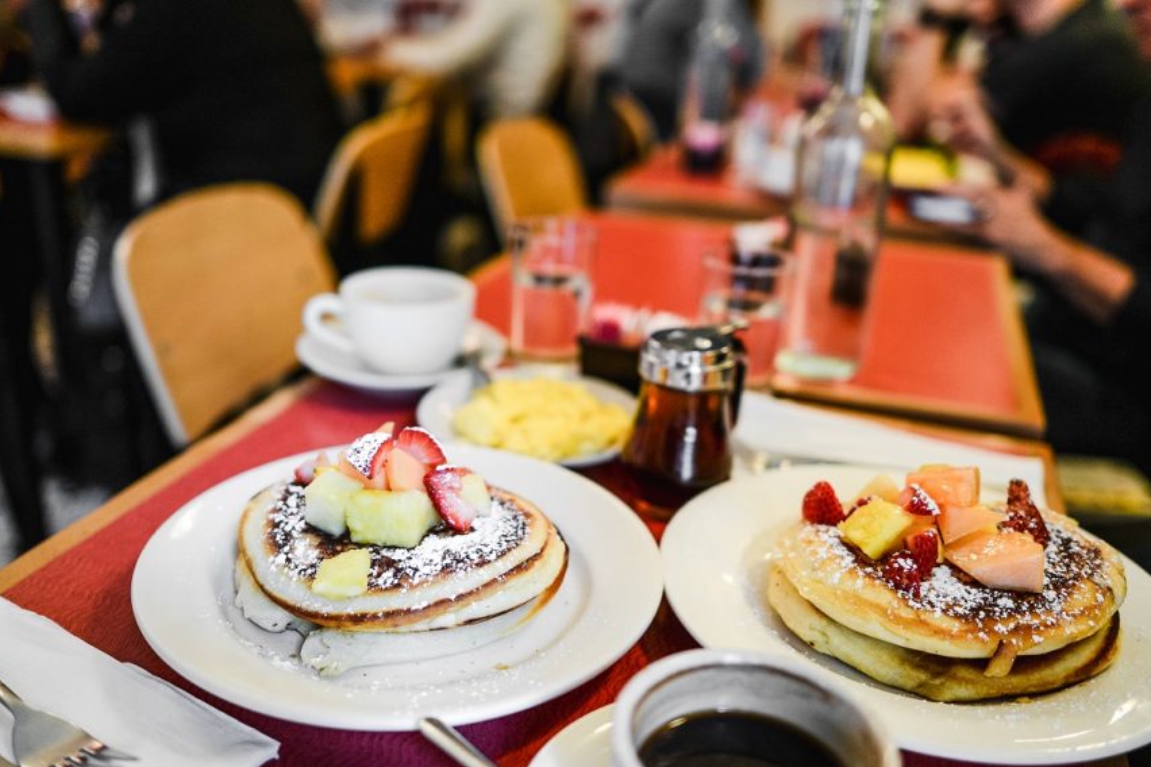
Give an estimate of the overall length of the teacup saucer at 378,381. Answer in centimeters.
Looks like 14.2 cm.
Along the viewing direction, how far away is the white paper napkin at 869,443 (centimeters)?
Somewhere near 87.4 cm.
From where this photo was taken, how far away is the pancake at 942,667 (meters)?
It's about 0.643 m away.
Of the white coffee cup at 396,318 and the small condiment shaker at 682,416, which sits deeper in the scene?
the white coffee cup
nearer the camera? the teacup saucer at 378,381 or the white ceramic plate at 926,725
The white ceramic plate is in front.
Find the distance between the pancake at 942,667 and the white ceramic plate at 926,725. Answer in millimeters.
37 mm or so.
